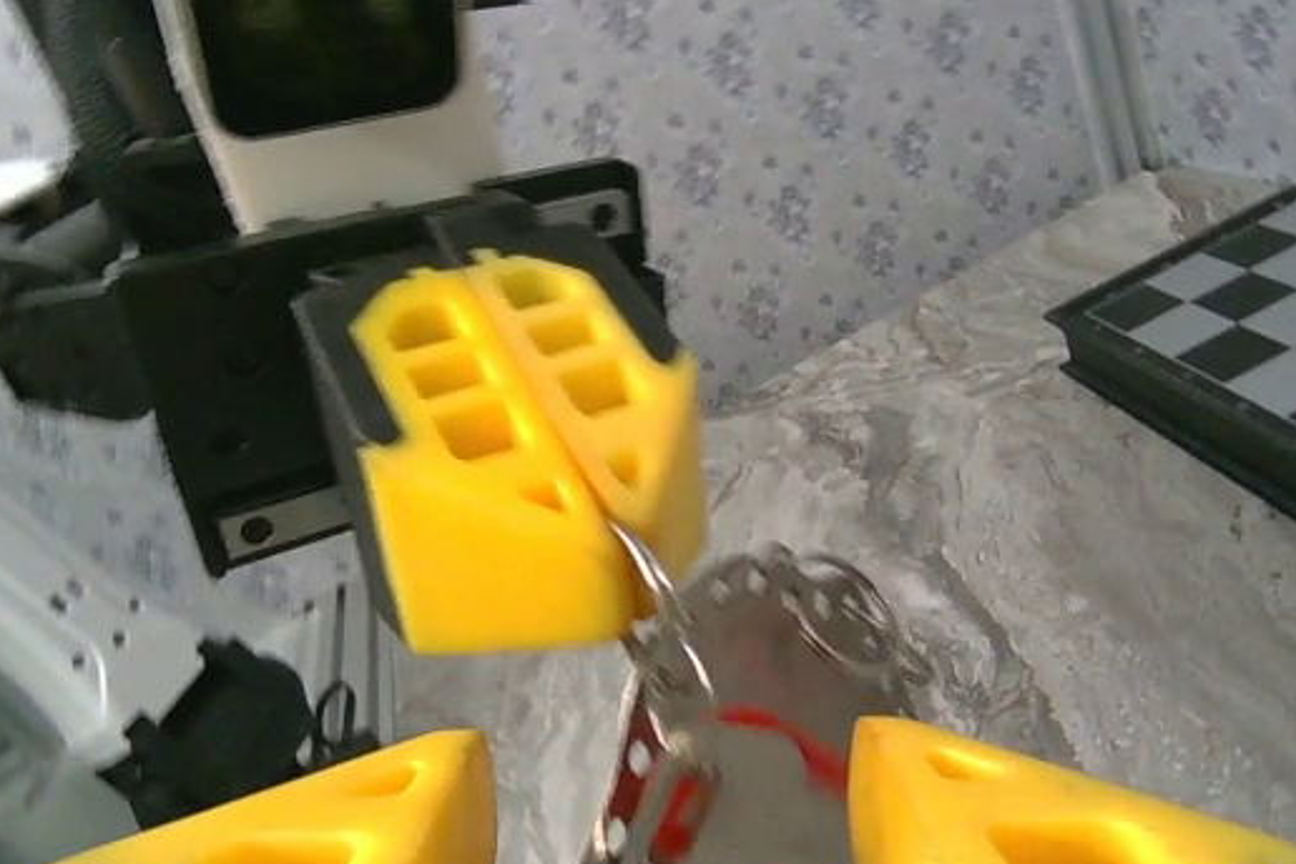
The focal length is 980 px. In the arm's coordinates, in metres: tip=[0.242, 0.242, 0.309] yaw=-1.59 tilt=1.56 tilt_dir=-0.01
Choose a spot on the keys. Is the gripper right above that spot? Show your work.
Keys: at (739, 772)
Spot straight below the gripper: below the image
Offset right in the image ≈ 0.000 m
Offset up in the image ≈ 0.020 m
Image right, in the arm's axes = (cos(yaw), sin(yaw)) = (cos(-1.59), sin(-1.59)) = (-0.019, -1.000)
Image up, in the arm's axes = (-sin(yaw), cos(yaw)) = (1.000, -0.019)
Move = offset right × image right + offset up × image up = 0.000 × (-0.019, -1.000) + 0.020 × (1.000, -0.019) = (0.020, 0.000) m
New position = tip + move = (0.242, 0.242) + (0.020, 0.000) = (0.262, 0.242) m
Distance to move = √(0.020² + 0.000²) = 0.02000 m
Lined up (within 0.02 m)? 0.02000 ≥ 0.02, so no
